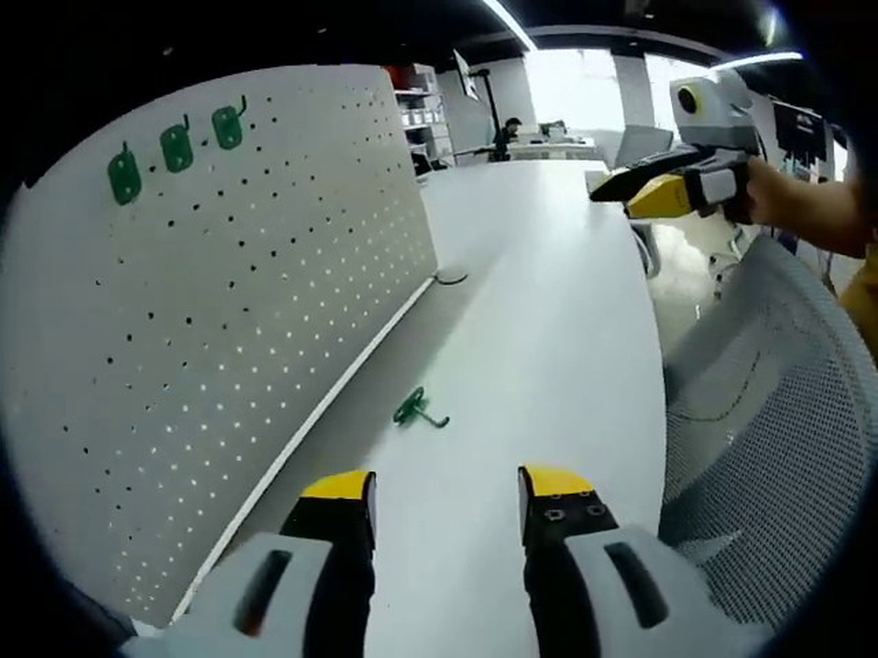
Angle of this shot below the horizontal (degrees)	37°
